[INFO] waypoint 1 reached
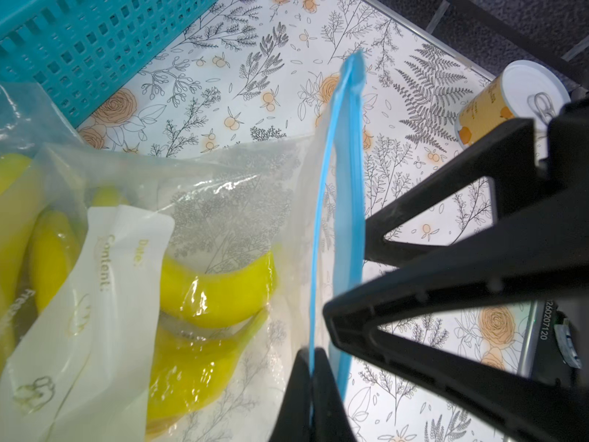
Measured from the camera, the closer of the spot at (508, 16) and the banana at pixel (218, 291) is the banana at pixel (218, 291).
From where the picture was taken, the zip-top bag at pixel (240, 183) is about 232 millimetres away.
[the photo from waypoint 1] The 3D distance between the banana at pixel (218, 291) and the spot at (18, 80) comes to 173 millimetres.
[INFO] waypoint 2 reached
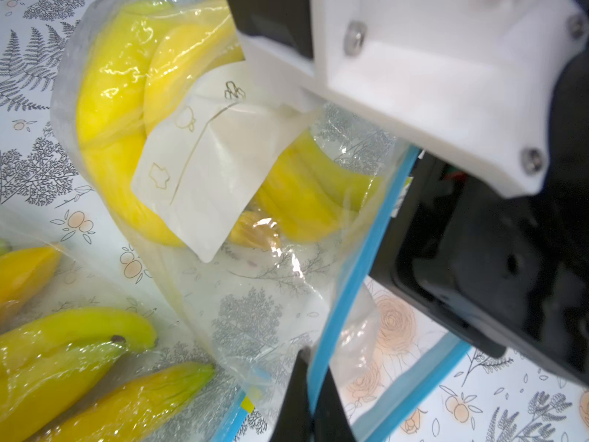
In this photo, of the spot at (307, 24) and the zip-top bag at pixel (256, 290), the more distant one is the zip-top bag at pixel (256, 290).
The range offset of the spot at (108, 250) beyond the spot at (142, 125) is 45 millimetres.
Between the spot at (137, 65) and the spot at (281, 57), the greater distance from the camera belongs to the spot at (137, 65).
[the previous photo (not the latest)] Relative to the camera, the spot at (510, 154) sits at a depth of 85 millimetres.
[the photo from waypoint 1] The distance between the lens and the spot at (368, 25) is 299 millimetres.
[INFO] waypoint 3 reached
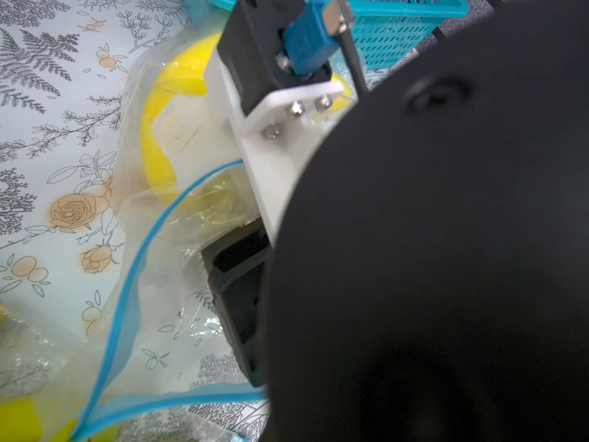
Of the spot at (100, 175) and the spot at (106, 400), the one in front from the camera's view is the spot at (106, 400).
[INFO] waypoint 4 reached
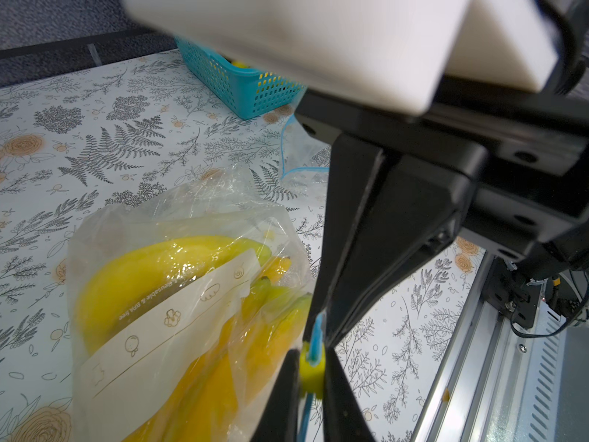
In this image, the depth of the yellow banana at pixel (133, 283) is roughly 191 millimetres.
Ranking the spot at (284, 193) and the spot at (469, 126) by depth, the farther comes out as the spot at (284, 193).
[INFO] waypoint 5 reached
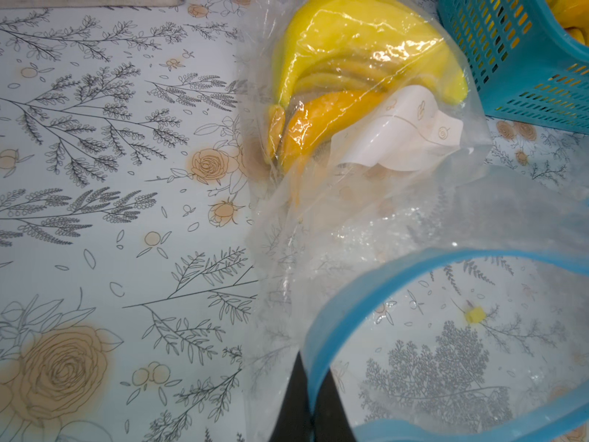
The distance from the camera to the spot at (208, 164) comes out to 198 millimetres.
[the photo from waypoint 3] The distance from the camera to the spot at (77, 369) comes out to 163 millimetres.
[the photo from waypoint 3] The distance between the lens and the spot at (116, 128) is 225 millimetres.
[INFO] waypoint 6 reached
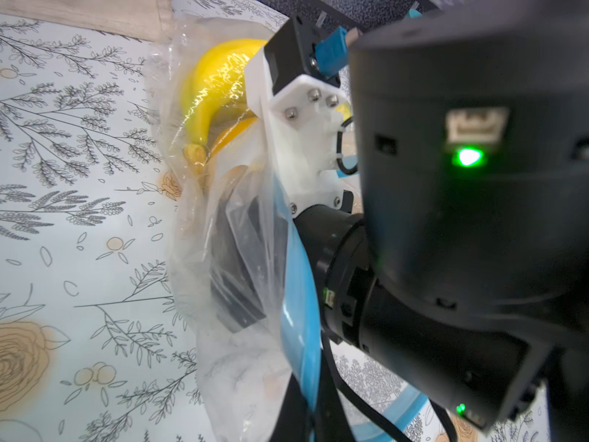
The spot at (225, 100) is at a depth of 181 millimetres.
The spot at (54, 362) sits 148 millimetres from the camera.
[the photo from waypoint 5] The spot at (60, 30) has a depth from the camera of 206 millimetres.
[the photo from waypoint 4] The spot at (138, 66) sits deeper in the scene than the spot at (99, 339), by 306 millimetres.
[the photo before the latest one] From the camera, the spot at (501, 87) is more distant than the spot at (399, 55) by 68 millimetres.
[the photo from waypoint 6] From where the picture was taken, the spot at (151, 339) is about 170 millimetres away.
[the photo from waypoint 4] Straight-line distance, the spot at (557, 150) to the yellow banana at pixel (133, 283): 237 millimetres.
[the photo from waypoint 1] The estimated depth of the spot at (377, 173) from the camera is 250 millimetres.
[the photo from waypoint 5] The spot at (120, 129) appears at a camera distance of 191 millimetres.
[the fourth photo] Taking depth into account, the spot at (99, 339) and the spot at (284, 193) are 264 millimetres apart.
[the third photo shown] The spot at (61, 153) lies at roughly 205 millimetres from the camera.
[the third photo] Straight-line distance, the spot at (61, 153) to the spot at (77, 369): 150 millimetres.
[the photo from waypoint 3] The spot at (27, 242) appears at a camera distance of 178 millimetres.
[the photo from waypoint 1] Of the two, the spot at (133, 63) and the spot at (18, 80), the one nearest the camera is the spot at (18, 80).
